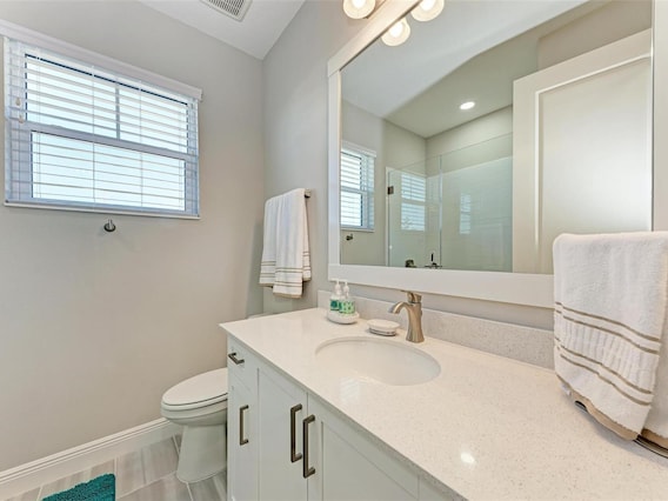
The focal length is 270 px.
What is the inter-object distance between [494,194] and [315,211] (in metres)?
0.91

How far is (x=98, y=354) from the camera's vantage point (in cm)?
144

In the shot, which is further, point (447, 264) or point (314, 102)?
point (314, 102)

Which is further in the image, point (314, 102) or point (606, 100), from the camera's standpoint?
point (314, 102)

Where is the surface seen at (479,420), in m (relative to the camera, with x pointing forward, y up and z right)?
(0.51, -0.32, 0.27)

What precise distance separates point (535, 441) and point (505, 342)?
1.23 feet

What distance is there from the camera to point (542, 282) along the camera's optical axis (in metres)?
0.72

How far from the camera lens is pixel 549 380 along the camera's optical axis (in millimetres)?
655

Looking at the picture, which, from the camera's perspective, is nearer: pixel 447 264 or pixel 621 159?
pixel 621 159

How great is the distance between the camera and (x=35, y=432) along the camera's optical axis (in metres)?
1.28

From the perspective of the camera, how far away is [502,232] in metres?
0.81

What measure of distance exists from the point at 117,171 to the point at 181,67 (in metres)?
0.79

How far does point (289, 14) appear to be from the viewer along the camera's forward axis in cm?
166

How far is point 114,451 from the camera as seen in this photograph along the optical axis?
1461 millimetres

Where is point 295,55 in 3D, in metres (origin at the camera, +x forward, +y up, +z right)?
(1.68, 1.22, -0.24)

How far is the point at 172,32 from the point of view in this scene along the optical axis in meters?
1.66

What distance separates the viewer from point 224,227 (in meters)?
1.85

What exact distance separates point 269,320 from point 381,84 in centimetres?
118

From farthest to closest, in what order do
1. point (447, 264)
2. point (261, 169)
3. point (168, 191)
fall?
1. point (261, 169)
2. point (168, 191)
3. point (447, 264)

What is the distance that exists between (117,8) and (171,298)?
1677 mm

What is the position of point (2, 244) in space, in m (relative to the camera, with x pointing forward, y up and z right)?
(1.22, 0.03, -1.54)

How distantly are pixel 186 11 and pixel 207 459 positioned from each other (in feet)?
8.38

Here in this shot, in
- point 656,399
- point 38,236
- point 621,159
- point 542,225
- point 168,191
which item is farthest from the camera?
point 168,191
